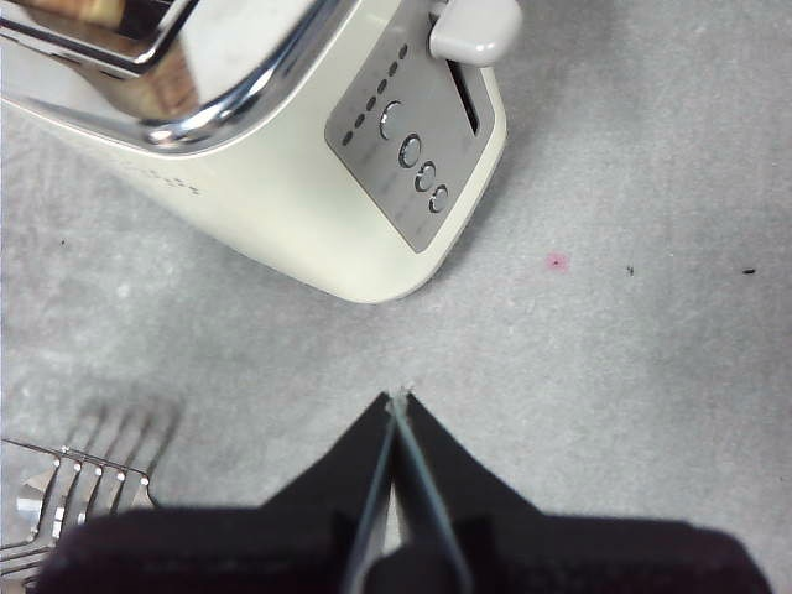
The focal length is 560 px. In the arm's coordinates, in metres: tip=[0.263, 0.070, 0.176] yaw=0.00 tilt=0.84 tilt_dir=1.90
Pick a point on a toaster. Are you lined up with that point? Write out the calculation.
Toaster: pixel (249, 186)
Where the gripper would land if it went straight down: (515, 473)
Offset right in the image ≈ -0.060 m
Offset up in the image ≈ 0.082 m
Image right, in the arm's axes = (cos(yaw), sin(yaw)) = (cos(0.00), sin(0.00)) = (1.000, 0.000)
Image up, in the arm's axes = (-sin(yaw), cos(yaw)) = (0.000, 1.000)
Move = offset right * image right + offset up * image up = -0.060 * (1.000, 0.000) + 0.082 * (0.000, 1.000) = (-0.060, 0.082) m
Goal = tip + move = (0.263, 0.070) + (-0.060, 0.082) = (0.203, 0.152) m
Distance to move = sqrt((-0.060)^2 + 0.082^2) = 0.102 m
Lined up (within 0.02 m)? 0.102 >= 0.02, so no
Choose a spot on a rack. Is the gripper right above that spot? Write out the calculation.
Rack: pixel (62, 496)
Where the gripper would land if it went straight down: (515, 473)
Offset right in the image ≈ -0.296 m
Offset up in the image ≈ -0.006 m
Image right, in the arm's axes = (cos(yaw), sin(yaw)) = (cos(0.00), sin(0.00)) = (1.000, 0.000)
Image up, in the arm's axes = (-sin(yaw), cos(yaw)) = (0.000, 1.000)
Move = offset right * image right + offset up * image up = -0.296 * (1.000, 0.000) + (-0.006) * (0.000, 1.000) = (-0.296, -0.006) m
Goal = tip + move = (0.263, 0.070) + (-0.296, -0.006) = (-0.033, 0.064) m
Distance to move = sqrt((-0.296)^2 + (-0.006)^2) = 0.296 m
Lined up (within 0.02 m)? 0.296 >= 0.02, so no
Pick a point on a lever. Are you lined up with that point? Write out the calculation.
Lever: pixel (473, 27)
Where the gripper would land if it went straight down: (515, 473)
Offset right in the image ≈ 0.019 m, after correcting for the viewing angle (in raw pixels, the point is left of the landing spot)
Offset up in the image ≈ 0.136 m
Image right, in the arm's axes = (cos(yaw), sin(yaw)) = (cos(0.00), sin(0.00)) = (1.000, 0.000)
Image up, in the arm's axes = (-sin(yaw), cos(yaw)) = (0.000, 1.000)
Move = offset right * image right + offset up * image up = 0.019 * (1.000, 0.000) + 0.136 * (0.000, 1.000) = (0.019, 0.136) m
Goal = tip + move = (0.263, 0.070) + (0.019, 0.136) = (0.282, 0.206) m
Distance to move = sqrt(0.019^2 + 0.136^2) = 0.137 m
Lined up (within 0.02 m)? 0.137 >= 0.02, so no
